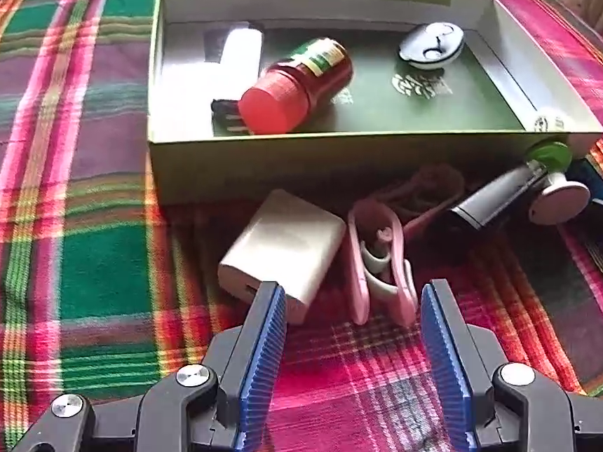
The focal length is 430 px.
(1) in terms of distance from the camera, is the shallow green box seen at (185, 13) farther or closer than the pink clip?
Solution: farther
(2) From where the camera sits, is the shallow green box seen at (185, 13) farther or closer than the beige power bank?
Solution: farther
(3) If the robot picked up the shallow green box seen at (185, 13), which way would it have to carry it in the image to reach the beige power bank, down or up?
Solution: down
(4) Say whether the beige power bank appears up or down from the red-capped bottle in the image.
Solution: down
(5) Compared to the beige power bank, does the pink clip lie to the left or the right in this wrist-camera image?
Solution: right
(6) In which horizontal direction must the shallow green box seen at (185, 13) be translated to be centred in the frame?
Solution: right
